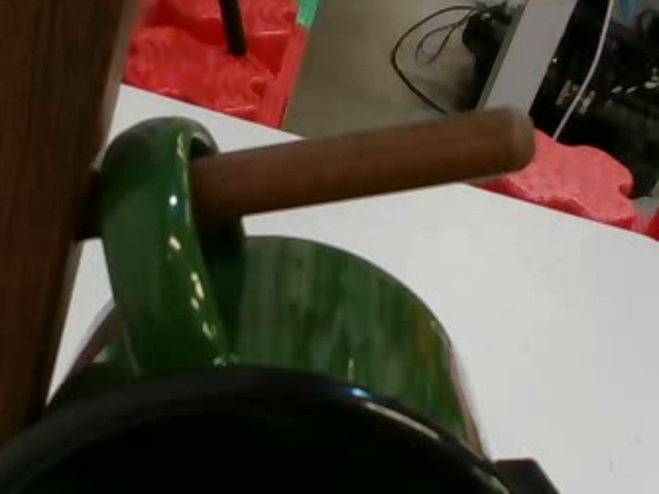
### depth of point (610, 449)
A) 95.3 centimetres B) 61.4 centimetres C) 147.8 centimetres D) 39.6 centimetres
B) 61.4 centimetres

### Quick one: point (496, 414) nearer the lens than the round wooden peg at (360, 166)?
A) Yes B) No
B) No

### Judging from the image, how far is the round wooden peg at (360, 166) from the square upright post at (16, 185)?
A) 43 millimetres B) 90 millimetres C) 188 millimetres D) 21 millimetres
A) 43 millimetres

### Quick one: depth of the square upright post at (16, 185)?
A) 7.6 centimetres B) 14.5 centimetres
B) 14.5 centimetres

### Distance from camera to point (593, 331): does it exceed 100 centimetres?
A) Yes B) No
B) No

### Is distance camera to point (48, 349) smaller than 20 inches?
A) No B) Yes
B) Yes

